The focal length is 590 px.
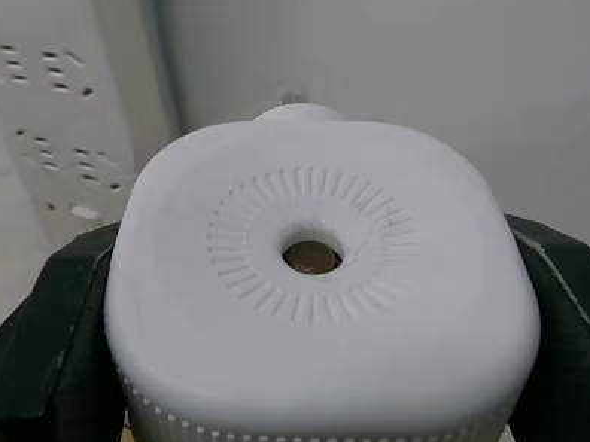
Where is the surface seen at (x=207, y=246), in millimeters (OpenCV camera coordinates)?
(-12, 3, 76)

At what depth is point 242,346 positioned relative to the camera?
0.07 metres

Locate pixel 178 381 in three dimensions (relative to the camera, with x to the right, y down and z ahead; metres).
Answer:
(-0.013, 0.017, 0.063)

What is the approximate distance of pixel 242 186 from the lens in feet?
0.28

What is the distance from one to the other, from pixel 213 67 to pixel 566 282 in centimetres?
16.4

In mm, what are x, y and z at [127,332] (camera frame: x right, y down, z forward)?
(-19, 13, 67)

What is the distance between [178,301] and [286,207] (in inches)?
0.90

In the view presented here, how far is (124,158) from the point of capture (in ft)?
0.71

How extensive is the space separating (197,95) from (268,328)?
0.549 ft

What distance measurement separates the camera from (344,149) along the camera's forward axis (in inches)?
3.65

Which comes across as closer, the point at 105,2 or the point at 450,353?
the point at 450,353

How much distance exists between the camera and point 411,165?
0.09m

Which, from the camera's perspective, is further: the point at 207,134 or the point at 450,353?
the point at 207,134

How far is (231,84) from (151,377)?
160 mm

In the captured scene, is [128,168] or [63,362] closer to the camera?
[63,362]

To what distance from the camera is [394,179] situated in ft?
0.29

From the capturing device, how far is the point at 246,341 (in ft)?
0.22

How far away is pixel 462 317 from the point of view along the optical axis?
0.07 meters

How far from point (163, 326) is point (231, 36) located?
15.2 cm

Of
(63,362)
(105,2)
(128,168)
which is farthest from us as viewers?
(128,168)

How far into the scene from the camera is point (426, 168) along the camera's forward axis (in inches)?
3.54

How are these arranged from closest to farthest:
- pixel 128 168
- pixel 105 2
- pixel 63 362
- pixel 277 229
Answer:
pixel 63 362 < pixel 277 229 < pixel 105 2 < pixel 128 168
